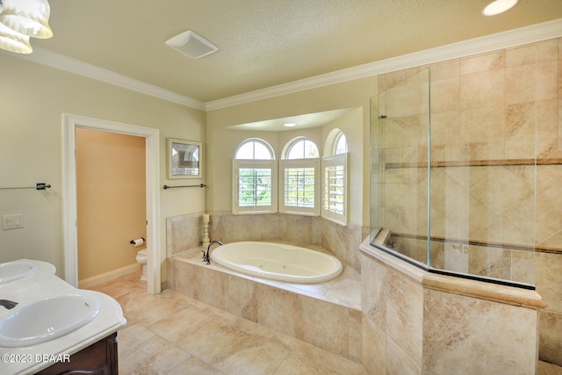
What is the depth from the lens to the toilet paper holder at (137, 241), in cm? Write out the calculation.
Opposite edges: (129, 243), (145, 239)
True size across the view ≈ 25.1 cm
Size in the image = √((145 − 129)² + (243 − 239)²) = 16 px
Focal length ≈ 230 px
Depth = focal length × true size / size in the image = 230 × 25.1 / 16 = 360.8 cm
